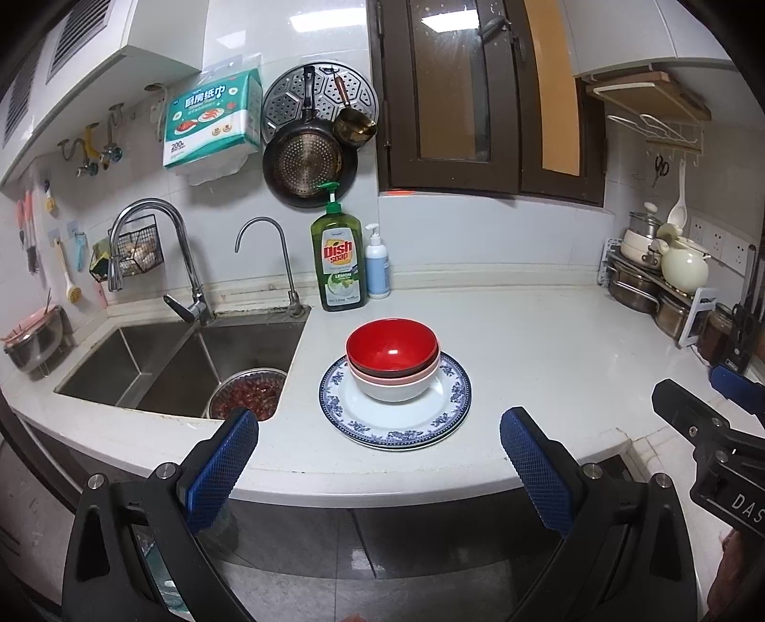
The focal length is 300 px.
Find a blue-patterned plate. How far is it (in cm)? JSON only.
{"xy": [418, 422], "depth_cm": 37.7}
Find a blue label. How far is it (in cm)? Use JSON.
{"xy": [376, 266], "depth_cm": 67.8}
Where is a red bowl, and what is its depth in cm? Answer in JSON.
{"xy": [394, 346], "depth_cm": 43.9}
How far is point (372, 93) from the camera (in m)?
0.52
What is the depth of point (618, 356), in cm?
46.2
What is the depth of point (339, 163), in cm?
57.7
